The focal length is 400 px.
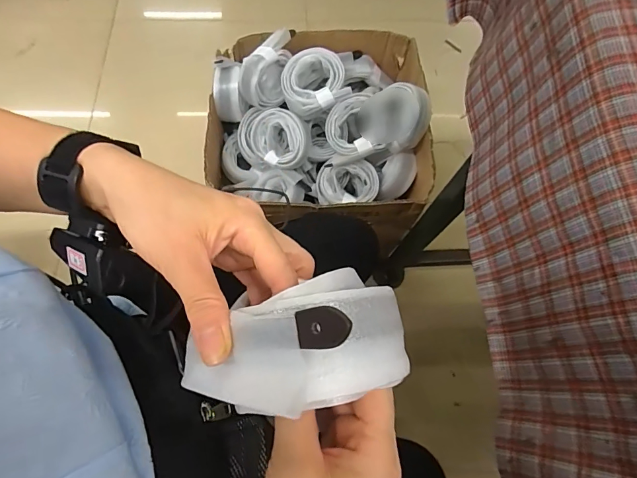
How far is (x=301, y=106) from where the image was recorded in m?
0.716

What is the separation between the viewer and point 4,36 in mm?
1181

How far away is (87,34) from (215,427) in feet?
4.643

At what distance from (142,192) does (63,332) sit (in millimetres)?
97

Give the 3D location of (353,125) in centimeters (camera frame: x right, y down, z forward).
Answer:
(6.8, -23.4, 83.6)

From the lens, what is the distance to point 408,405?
0.929 m

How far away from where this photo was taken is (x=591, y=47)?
0.266 metres

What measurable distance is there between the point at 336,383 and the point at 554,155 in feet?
0.702

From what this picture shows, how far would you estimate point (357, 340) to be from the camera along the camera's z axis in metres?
0.190

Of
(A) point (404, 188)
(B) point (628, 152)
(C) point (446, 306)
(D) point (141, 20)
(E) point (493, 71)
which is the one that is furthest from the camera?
(D) point (141, 20)

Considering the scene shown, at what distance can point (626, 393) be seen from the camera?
0.236 meters

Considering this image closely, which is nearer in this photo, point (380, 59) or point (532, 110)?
point (532, 110)

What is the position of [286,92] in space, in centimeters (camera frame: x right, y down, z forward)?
(-6.0, -26.2, 71.4)

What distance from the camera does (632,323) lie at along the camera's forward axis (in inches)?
9.01

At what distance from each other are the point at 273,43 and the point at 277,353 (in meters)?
0.687

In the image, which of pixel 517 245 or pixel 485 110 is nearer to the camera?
pixel 517 245

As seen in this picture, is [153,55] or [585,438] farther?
[153,55]

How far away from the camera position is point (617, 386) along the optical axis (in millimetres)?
241

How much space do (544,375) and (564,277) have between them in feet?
0.229

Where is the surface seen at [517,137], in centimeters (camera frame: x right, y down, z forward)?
(14.8, -7.7, 31.9)

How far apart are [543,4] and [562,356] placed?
0.806 ft

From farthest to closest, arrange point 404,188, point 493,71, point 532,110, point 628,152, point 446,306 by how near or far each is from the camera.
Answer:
point 446,306 > point 404,188 > point 493,71 > point 532,110 > point 628,152

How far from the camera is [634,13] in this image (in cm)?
26.7
